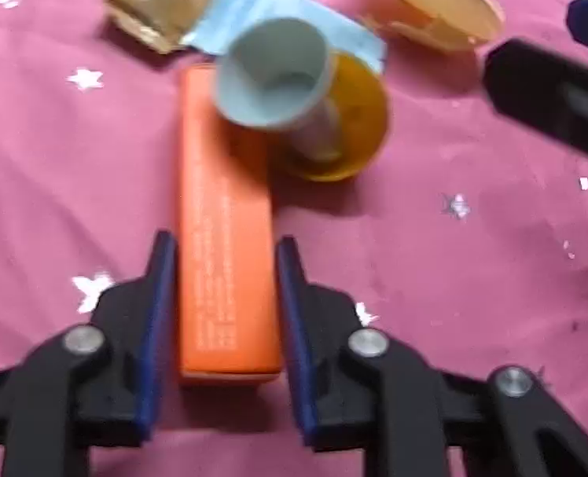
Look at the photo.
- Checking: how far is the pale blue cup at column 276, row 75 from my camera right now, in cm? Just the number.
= 13.1
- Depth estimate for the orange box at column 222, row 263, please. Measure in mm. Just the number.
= 117
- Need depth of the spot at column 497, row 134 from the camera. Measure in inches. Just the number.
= 7.8
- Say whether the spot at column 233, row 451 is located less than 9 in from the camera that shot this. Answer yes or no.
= Yes.
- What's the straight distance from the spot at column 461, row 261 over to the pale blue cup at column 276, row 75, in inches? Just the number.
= 3.6
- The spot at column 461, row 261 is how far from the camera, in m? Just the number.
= 0.166
